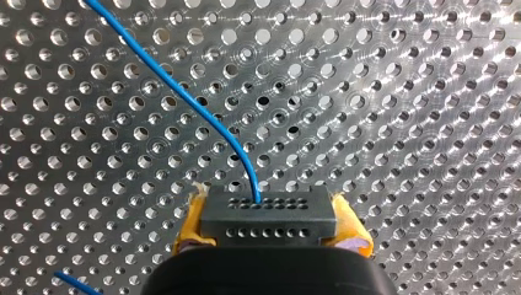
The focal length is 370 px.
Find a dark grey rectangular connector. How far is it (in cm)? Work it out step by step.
Pixel: (291, 220)
Opposite edges: (201, 217), (334, 215)
Size in pixels = sqrt((334 - 201)**2 + (217 - 215)**2) = 133 px
True size ~ 4.2 cm
Depth = focal length * true size / size in pixels = 370 * 4.2 / 133 = 11.7 cm
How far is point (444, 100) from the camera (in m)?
0.237
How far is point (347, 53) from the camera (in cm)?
22.5
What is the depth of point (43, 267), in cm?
28.3
